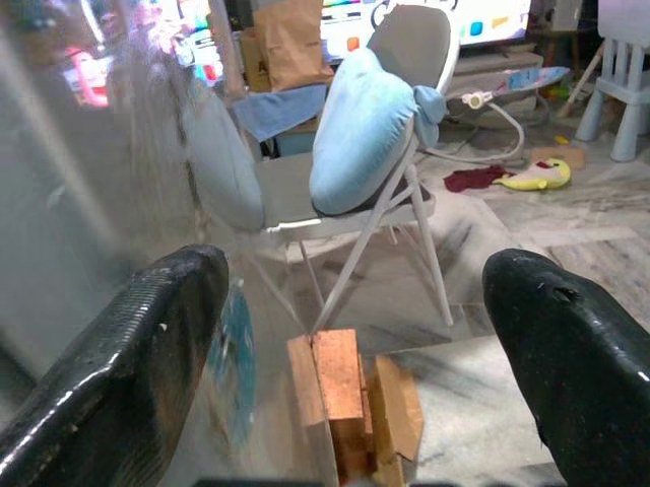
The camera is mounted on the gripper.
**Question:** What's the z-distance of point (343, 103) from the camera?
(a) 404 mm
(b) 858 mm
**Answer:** b

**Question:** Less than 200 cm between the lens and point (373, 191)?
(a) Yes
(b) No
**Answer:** a

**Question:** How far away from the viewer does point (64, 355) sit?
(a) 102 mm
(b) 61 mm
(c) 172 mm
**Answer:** b

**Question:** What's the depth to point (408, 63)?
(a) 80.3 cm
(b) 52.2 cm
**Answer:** a

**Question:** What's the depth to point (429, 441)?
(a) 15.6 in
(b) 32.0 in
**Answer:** b

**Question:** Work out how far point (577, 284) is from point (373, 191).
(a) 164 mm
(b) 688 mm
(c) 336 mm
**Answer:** b

